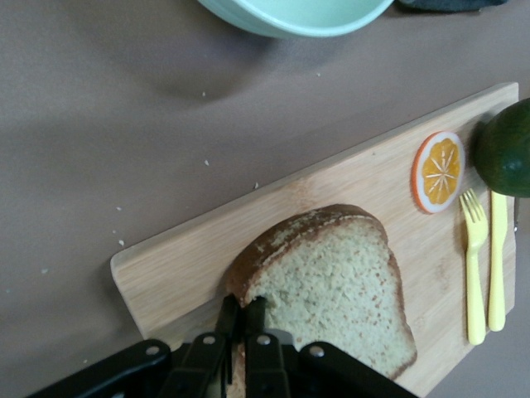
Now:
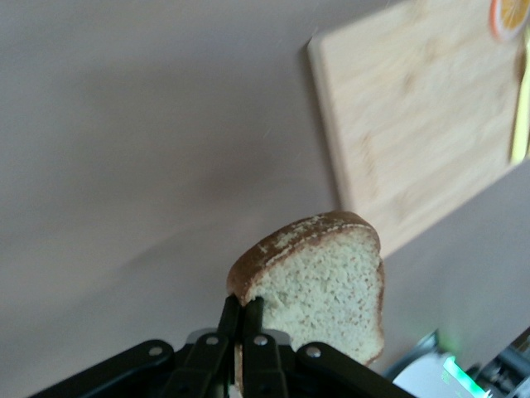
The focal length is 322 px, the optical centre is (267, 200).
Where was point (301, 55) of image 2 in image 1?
[94, 282]
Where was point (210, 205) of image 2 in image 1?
out of view
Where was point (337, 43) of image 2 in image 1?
[153, 267]
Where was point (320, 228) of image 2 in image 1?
moved
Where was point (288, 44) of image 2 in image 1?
[64, 271]
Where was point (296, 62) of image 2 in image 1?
[86, 294]
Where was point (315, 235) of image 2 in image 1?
moved
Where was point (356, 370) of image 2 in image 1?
on the gripper
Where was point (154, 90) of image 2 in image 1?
out of view
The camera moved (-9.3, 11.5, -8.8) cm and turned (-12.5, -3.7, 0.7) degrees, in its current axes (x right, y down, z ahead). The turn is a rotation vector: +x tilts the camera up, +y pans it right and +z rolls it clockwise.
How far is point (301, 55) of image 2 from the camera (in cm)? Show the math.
In image 1: (94, 282)
Lens distortion: small
Corrected for the turn = (94, 282) rotated by (12.5, 3.7, -0.7) degrees = (125, 210)
Shift in x = 125 − 301 = -176 px
Pixels from centre = 125 − 267 = -142 px
Depth = (focal length × move right − pixels from centre × move ahead) / shift = (322 × (-9.3) − (-142) × (-8.8)) / (-176) = (-2994.6 − 1249.6) / (-176) = -4244.2 / (-176) = 24.1 cm
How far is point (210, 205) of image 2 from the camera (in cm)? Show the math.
In image 1: out of view, so can't triangulate
Estimated depth ≈ 25.2 cm
